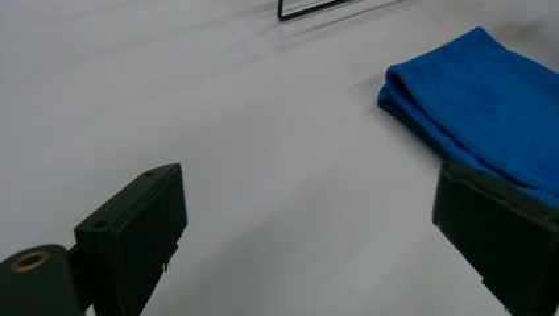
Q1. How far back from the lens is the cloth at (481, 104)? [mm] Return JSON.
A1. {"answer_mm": 209}

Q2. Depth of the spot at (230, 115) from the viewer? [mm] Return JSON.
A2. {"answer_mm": 193}

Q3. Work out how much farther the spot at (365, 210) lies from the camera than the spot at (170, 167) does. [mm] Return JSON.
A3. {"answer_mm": 75}

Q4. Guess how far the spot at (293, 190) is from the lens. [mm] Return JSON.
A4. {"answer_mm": 165}

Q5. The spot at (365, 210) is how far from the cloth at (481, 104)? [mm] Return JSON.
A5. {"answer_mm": 131}

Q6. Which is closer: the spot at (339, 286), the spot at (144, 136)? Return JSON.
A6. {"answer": "spot at (339, 286)"}

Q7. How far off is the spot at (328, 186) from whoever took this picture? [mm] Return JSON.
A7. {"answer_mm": 169}

